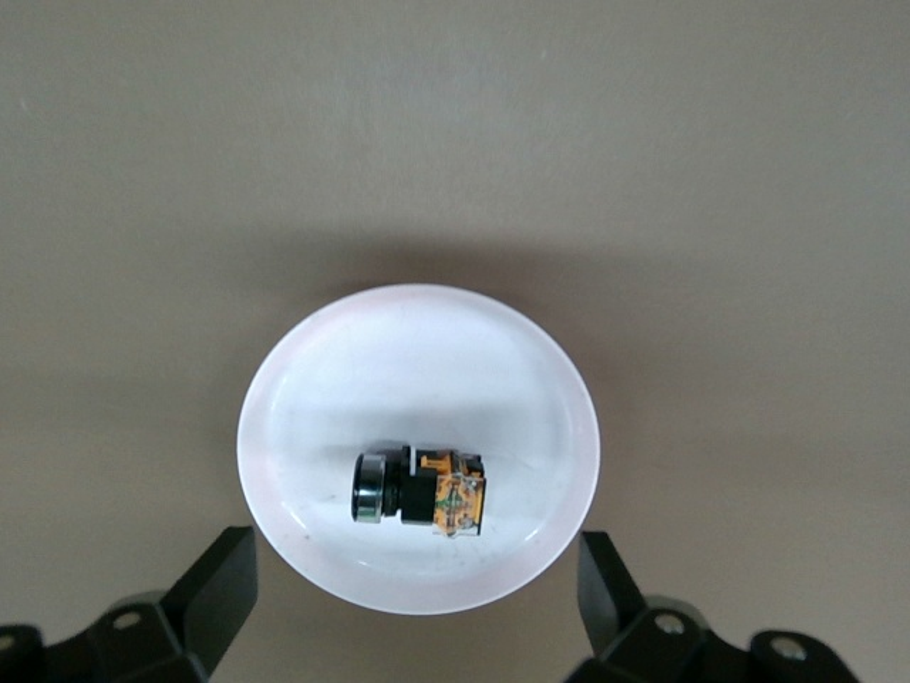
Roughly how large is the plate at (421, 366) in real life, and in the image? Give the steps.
Actual size ≈ 18.4 cm
Edges: (238, 449), (599, 449)
Size in the image = 599 - 238 = 361 px
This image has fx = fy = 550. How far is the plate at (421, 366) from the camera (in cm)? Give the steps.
Distance = focal length * actual size / size in the image = 550 * 18.4 / 361 = 28.0 cm
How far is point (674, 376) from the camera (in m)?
0.291
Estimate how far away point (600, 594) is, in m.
0.124
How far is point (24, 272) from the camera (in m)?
0.273
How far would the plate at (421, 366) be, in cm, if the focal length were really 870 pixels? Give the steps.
Distance = focal length * actual size / size in the image = 870 * 18.4 / 361 = 44.3 cm
